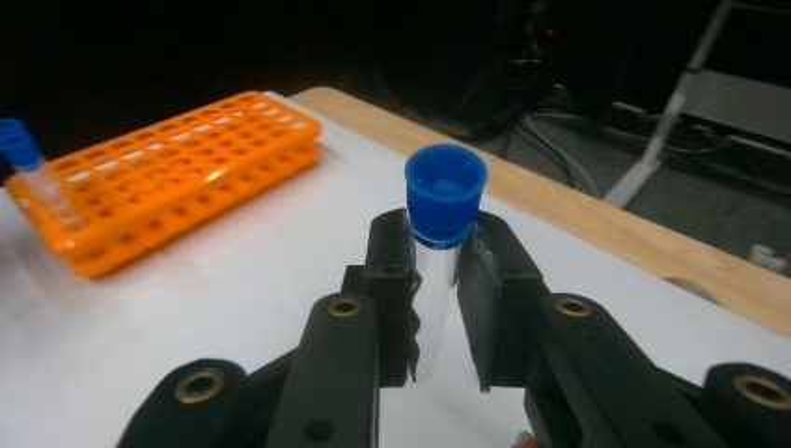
Would the centre of the photo get closer to the orange rack near 152,182 if the orange rack near 152,182 were nudged slightly rightward?
A: yes
B: no
A
Would the blue cap near 446,168 slide through a gap that the orange rack near 152,182 only barely fits through?
A: yes
B: no
A
